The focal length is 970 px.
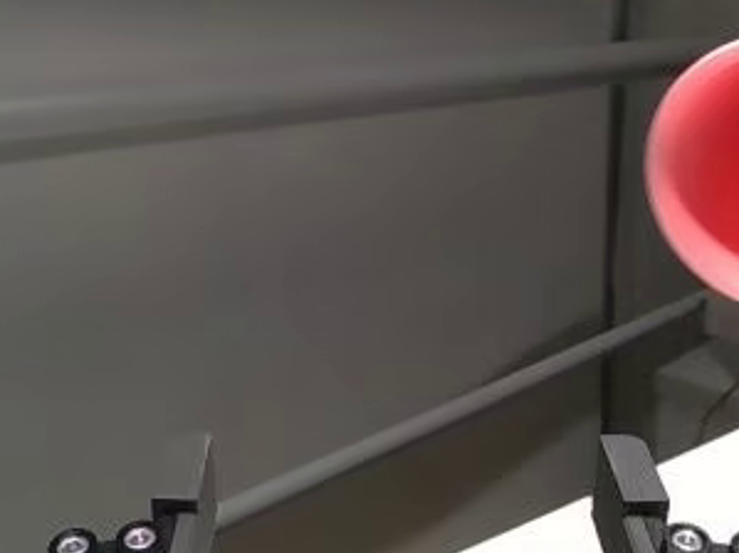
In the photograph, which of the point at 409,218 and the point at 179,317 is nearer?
the point at 179,317

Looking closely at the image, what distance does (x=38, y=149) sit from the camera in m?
0.618

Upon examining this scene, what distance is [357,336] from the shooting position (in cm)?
115.7

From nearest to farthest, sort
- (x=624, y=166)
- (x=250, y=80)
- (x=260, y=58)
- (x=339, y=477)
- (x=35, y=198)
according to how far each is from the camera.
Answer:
(x=250, y=80) < (x=35, y=198) < (x=339, y=477) < (x=260, y=58) < (x=624, y=166)

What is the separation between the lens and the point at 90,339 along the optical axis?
2.968 feet

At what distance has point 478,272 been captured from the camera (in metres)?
1.290

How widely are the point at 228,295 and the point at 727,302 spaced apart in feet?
2.301

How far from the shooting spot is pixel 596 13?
4.475 feet

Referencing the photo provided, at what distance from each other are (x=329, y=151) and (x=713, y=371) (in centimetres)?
57.9

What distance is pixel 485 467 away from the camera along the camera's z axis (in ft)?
4.604

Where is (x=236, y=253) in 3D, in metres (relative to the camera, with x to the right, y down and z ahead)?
(-0.138, -0.025, 1.001)

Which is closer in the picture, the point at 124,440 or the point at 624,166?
the point at 124,440

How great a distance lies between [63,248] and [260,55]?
28.6 centimetres

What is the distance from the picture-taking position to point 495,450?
1404 mm

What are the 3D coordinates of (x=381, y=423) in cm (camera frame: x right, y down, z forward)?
(1.5, 18.1, 122.7)

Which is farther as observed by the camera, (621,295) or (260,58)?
(621,295)

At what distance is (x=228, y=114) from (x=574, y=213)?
2.673ft

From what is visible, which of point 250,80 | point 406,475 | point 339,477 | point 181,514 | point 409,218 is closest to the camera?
point 181,514

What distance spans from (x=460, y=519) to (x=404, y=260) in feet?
1.389

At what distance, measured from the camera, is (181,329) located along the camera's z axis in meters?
0.975

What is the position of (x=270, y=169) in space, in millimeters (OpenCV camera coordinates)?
(-104, -113, 1007)

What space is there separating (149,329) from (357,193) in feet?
0.960

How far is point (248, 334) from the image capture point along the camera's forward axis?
1038 mm
